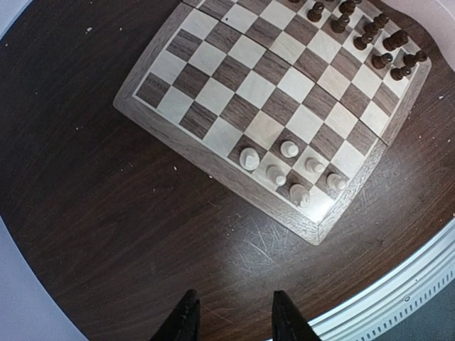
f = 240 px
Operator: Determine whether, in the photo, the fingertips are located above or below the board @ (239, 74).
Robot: Below
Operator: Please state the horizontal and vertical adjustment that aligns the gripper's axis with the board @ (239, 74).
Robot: 0.2 centimetres to the right / 8.7 centimetres up
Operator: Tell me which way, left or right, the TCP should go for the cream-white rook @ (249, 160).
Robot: Right
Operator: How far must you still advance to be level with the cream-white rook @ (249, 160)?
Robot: About 16.0 centimetres
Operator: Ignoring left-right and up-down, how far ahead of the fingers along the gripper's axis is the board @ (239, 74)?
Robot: About 18.9 centimetres
